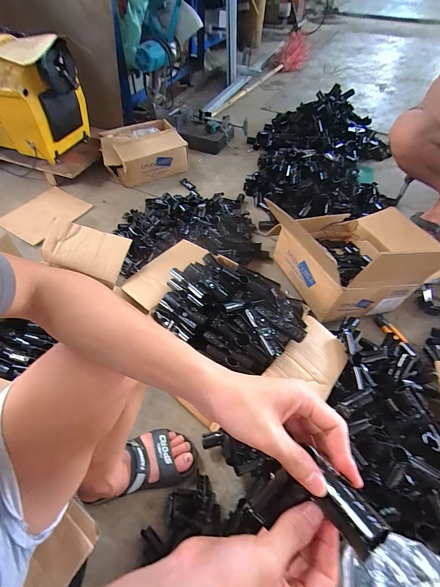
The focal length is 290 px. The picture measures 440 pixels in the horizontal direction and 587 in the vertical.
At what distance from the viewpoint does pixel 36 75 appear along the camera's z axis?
3.477 ft

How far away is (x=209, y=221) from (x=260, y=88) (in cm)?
164.3

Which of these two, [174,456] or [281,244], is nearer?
[174,456]

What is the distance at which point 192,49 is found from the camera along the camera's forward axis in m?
2.178

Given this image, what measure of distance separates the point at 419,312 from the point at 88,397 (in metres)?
1.056

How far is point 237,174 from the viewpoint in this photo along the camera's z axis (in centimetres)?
136.2

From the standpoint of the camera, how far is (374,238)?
3.429ft

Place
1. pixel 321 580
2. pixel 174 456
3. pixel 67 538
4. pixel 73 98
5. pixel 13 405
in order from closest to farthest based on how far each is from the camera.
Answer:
pixel 321 580 < pixel 13 405 < pixel 67 538 < pixel 174 456 < pixel 73 98

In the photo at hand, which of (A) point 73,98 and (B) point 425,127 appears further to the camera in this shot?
(A) point 73,98

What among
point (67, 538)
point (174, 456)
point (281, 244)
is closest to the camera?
point (67, 538)

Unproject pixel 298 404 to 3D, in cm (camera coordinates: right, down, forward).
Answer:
(6.9, 9.9, 26.7)

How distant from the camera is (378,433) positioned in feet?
2.042

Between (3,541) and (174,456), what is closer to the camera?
(3,541)

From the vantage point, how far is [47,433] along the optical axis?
337mm

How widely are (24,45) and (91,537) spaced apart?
1.630 m

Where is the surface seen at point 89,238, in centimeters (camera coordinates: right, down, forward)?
(-39.4, -16.6, 83.2)

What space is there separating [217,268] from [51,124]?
106.7 cm

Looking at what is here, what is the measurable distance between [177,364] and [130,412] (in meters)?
0.204

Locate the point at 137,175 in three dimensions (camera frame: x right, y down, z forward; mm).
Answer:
(-386, -545, 1289)

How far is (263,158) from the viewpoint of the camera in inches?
58.23

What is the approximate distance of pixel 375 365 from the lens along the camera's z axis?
744mm

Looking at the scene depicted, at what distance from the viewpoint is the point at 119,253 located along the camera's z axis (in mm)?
844

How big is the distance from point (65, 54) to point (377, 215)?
4.441 feet
